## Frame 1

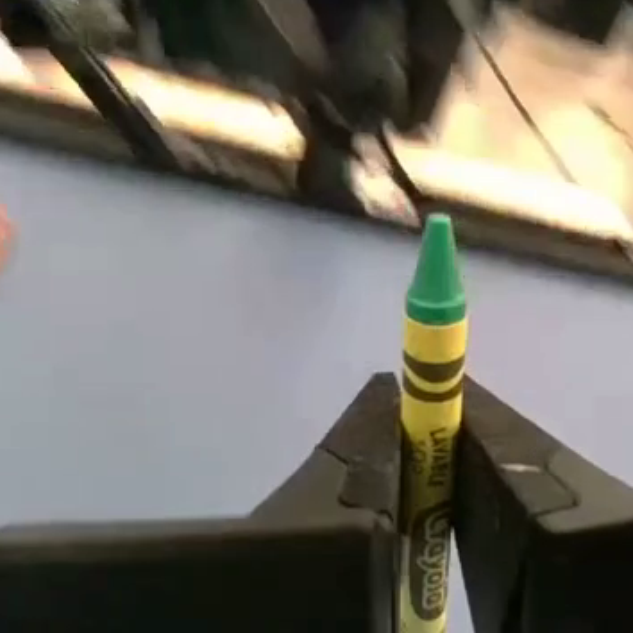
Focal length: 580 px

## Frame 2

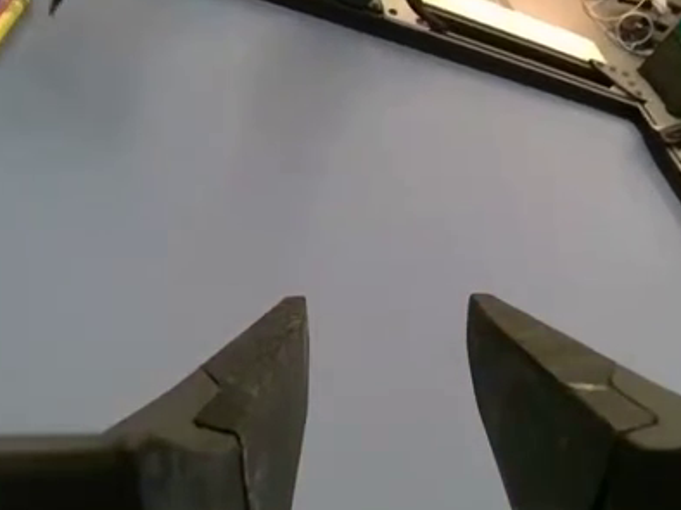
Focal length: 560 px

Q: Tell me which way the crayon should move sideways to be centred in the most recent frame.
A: right
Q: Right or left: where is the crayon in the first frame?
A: right
